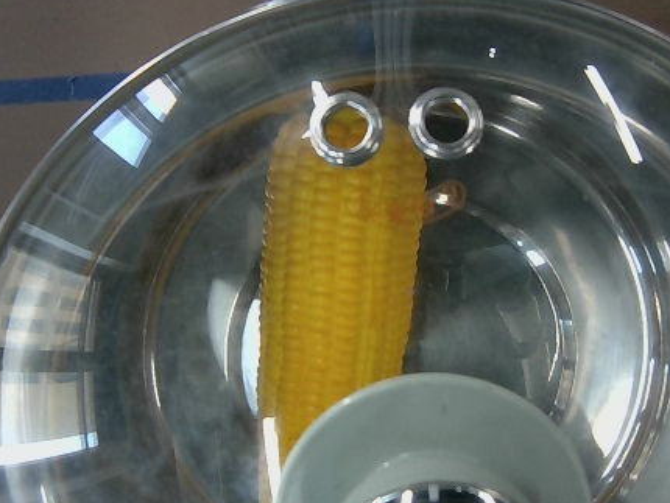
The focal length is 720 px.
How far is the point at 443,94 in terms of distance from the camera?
0.626 ft

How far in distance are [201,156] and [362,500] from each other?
9.9 cm

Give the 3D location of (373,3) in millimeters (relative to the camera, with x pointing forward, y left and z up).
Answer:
(170, -9, 58)

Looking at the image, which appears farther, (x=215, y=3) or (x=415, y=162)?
(x=215, y=3)

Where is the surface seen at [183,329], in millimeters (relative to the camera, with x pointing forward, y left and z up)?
(261, 54, -28)

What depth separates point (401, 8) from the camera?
171 mm

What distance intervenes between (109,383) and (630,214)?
0.177 metres

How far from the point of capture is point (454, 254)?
11.00 inches

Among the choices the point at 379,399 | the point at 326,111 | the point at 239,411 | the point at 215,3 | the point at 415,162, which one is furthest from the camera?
the point at 215,3

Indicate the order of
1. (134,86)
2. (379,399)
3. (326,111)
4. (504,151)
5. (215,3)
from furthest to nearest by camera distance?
(215,3) → (504,151) → (326,111) → (134,86) → (379,399)

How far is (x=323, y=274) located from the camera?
0.720 feet

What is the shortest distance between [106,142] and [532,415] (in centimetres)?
11.7

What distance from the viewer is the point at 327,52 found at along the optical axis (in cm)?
17.9

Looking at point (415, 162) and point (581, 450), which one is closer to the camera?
point (415, 162)

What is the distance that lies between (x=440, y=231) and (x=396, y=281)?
0.060 metres

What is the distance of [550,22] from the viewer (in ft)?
0.549

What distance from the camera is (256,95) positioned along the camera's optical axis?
0.597 ft

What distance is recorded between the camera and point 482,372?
286 millimetres

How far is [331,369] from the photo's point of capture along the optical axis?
0.733ft

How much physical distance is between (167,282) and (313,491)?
11.5cm

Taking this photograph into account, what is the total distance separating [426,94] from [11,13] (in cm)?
19.9

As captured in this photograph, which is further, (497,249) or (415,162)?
(497,249)

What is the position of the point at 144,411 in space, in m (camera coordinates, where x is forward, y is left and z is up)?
(0.250, 0.065, -0.055)
